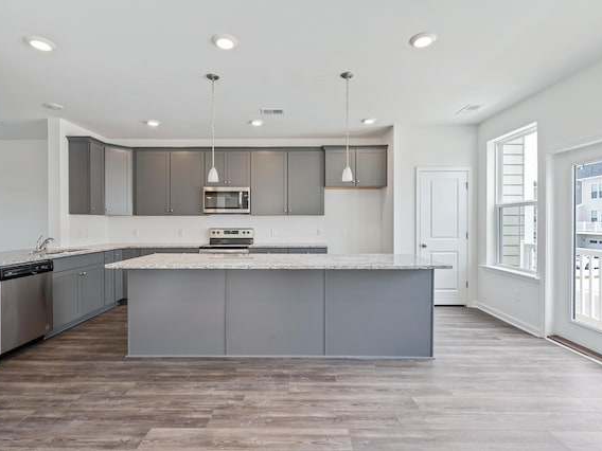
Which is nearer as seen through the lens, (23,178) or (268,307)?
(268,307)

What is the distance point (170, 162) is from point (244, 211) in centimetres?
143

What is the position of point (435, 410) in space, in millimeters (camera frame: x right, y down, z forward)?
(878, 1216, 2197)

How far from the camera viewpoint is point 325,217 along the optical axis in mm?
5546

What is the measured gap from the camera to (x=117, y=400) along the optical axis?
224 centimetres

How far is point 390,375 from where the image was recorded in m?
2.69

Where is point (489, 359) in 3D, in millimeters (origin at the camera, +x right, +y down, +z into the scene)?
(1685, 1204, 3016)

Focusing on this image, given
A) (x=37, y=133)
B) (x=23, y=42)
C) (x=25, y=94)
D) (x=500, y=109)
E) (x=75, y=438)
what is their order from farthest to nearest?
(x=37, y=133)
(x=500, y=109)
(x=25, y=94)
(x=23, y=42)
(x=75, y=438)

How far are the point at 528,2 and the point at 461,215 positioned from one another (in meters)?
3.11

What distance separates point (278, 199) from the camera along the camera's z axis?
17.3ft

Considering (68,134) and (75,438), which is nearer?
(75,438)

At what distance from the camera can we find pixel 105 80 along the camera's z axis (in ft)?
10.4

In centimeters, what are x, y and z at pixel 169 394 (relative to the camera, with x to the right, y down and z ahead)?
(-95, 121, 234)

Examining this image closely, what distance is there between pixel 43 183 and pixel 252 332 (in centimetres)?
481

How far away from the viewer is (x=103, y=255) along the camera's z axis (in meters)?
4.46

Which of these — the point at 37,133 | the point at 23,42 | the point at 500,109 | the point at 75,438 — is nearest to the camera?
the point at 75,438

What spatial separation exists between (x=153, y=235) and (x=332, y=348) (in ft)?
12.7

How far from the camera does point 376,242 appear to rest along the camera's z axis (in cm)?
554

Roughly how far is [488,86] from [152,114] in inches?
155

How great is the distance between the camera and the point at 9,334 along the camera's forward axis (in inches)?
114

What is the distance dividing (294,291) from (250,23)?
2169mm

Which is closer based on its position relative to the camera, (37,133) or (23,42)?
(23,42)

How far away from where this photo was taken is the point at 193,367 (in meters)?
2.78
